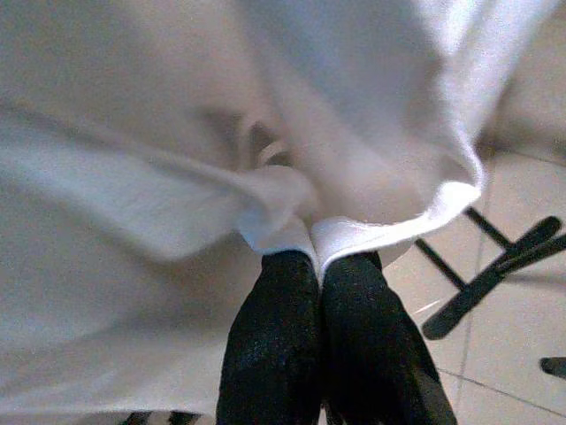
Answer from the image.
Input: I'd like the distance from the camera to the spot at (279,317).
Output: The distance from the camera to the spot at (279,317) is 61 millimeters.
Input: Distance of the spot at (275,271) from camera < 200 millimeters? Return a boolean.
Output: True
Input: what depth is the spot at (256,237) at
Output: The camera is separated from the spot at (256,237) by 89 millimeters.
Input: How far does the spot at (500,397) sit from the spot at (334,297)?
Output: Going straight from the spot at (334,297) to the spot at (500,397) covers 753 millimeters.
